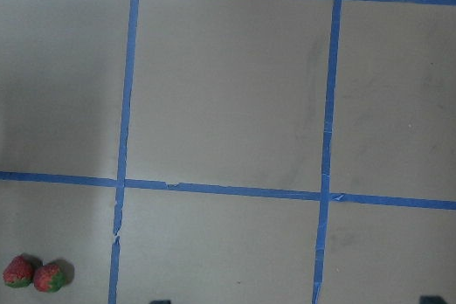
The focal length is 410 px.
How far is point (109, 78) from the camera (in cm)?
48.8
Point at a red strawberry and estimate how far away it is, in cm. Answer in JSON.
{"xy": [19, 272], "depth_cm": 46.8}
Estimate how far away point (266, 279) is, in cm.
48.0
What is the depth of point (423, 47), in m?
0.473
